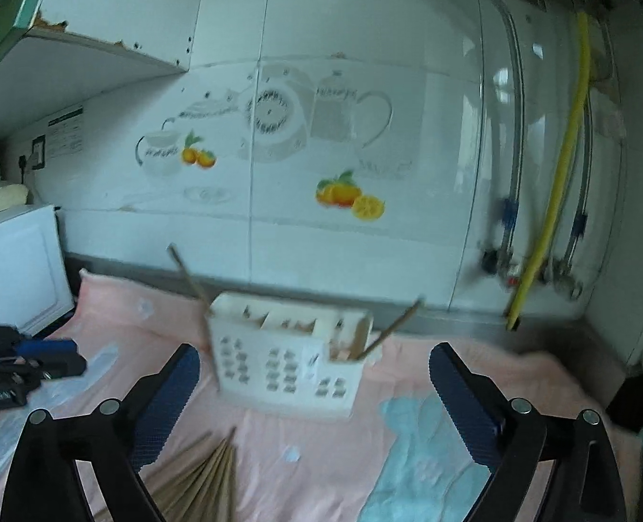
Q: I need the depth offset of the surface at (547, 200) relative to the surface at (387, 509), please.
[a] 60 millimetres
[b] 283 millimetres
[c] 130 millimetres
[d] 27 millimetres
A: [c]
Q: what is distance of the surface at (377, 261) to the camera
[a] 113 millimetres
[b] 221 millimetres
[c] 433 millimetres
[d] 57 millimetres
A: [c]
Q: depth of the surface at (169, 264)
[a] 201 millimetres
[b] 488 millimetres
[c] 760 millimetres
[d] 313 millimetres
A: [b]
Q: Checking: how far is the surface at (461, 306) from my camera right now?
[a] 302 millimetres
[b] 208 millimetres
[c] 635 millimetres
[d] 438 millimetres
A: [d]
